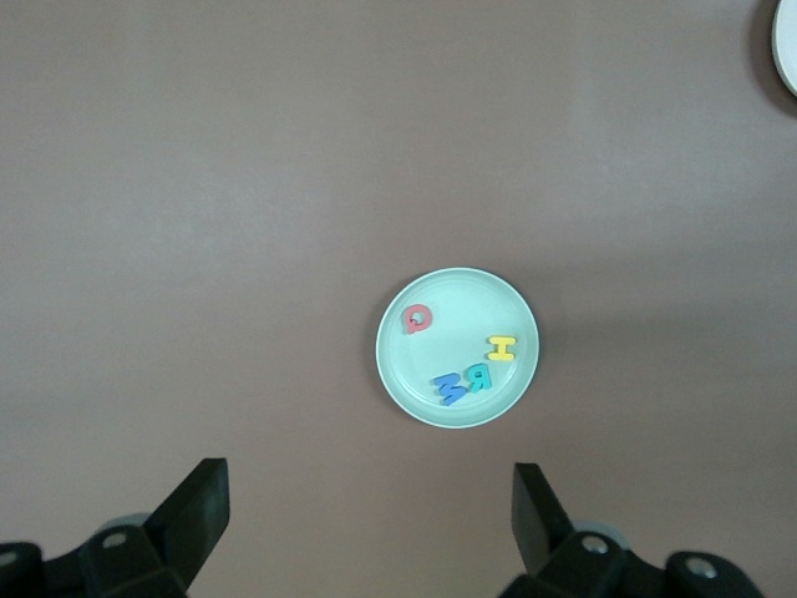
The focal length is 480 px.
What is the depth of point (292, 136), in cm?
57.0
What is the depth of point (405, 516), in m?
0.639
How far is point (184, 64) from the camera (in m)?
0.554
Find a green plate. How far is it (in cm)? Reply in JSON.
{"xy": [455, 376], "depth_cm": 60.9}
